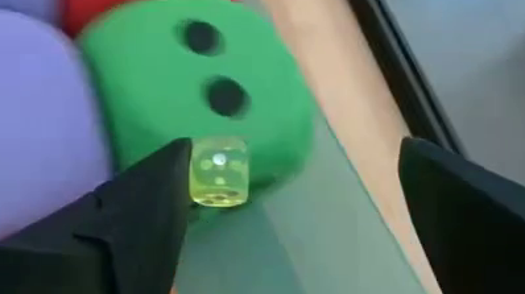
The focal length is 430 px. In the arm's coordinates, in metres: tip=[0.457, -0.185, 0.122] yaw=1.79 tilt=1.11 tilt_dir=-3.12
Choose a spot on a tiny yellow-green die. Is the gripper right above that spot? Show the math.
Tiny yellow-green die: at (219, 170)
Where the gripper would land: (181, 283)
Gap right in the image ~ -0.019 m (as if seen from straight overhead; perspective puts the point's pixel right of the landing spot)
Gap up in the image ~ -0.005 m (as if seen from straight overhead; perspective puts the point's pixel above the landing spot)
Image right, in the arm's axes = (cos(yaw), sin(yaw)) = (cos(1.79), sin(1.79)) = (-0.217, 0.976)
Image up, in the arm's axes = (-sin(yaw), cos(yaw)) = (-0.976, -0.217)
Move = gap right * image right + gap up * image up = -0.019 * (-0.217, 0.976) + (-0.005) * (-0.976, -0.217) = (0.009, -0.017) m
Target = tip + move = (0.457, -0.185) + (0.009, -0.017) = (0.466, -0.202) m
Length of the move = sqrt(0.009**2 + (-0.017)**2) = 0.019 m
Lined up (within 0.02 m)? 0.019 < 0.02, so yes
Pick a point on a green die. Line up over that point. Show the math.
Green die: at (199, 94)
Where the gripper would land: (181, 283)
Gap right in the image ~ -0.021 m (as if seen from straight overhead; perspective puts the point's pixel right of the landing spot)
Gap up in the image ~ 0.034 m
Image right, in the arm's axes = (cos(yaw), sin(yaw)) = (cos(1.79), sin(1.79)) = (-0.217, 0.976)
Image up, in the arm's axes = (-sin(yaw), cos(yaw)) = (-0.976, -0.217)
Move = gap right * image right + gap up * image up = -0.021 * (-0.217, 0.976) + 0.034 * (-0.976, -0.217) = (-0.029, -0.028) m
Target = tip + move = (0.457, -0.185) + (-0.029, -0.028) = (0.428, -0.213) m
Length of the move = sqrt((-0.029)**2 + (-0.028)**2) = 0.040 m
Lined up before moving (within 0.02 m)? 0.040 >= 0.02, so no
